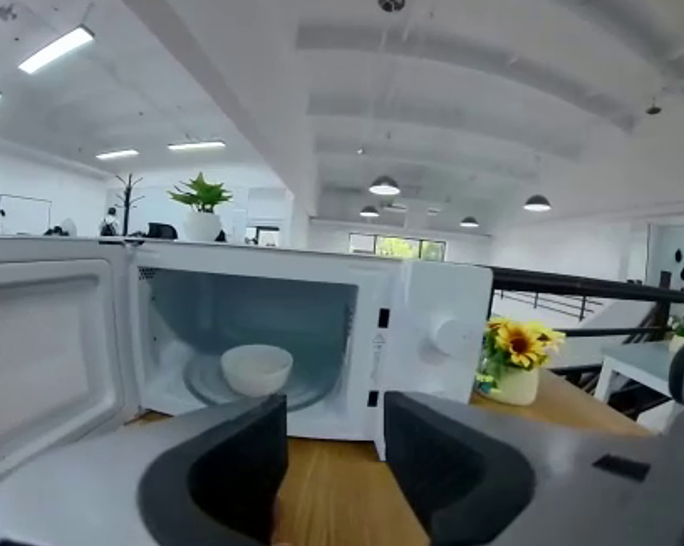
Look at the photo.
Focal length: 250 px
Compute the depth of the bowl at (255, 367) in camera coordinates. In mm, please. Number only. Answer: 332
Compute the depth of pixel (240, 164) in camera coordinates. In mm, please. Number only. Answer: 4980
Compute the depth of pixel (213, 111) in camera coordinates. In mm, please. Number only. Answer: 3637
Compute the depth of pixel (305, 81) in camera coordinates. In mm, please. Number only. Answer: 3361
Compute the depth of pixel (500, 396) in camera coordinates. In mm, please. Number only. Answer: 406
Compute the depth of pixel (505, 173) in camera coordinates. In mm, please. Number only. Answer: 5258
